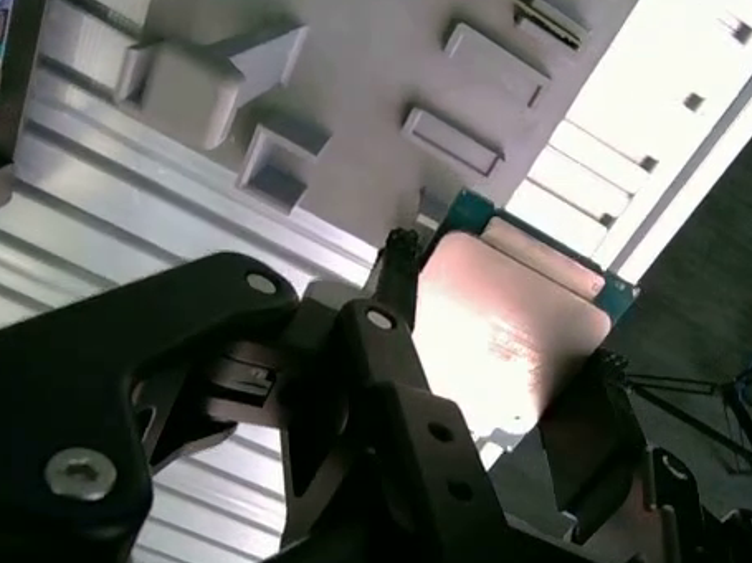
> Please tell me how long the grey fixture block seen at (493, 65) is. Measure in millimetres.
Measured end to end, the grey fixture block seen at (493, 65) is approximately 55 mm.
> Width of the grey fixture block seen at (493, 65) please. Measure in millimetres.
The grey fixture block seen at (493, 65) is roughly 21 mm across.
> The grey fixture block seen at (493, 65) is how far from the camera, in millimetres?
The grey fixture block seen at (493, 65) has a depth from the camera of 337 mm.
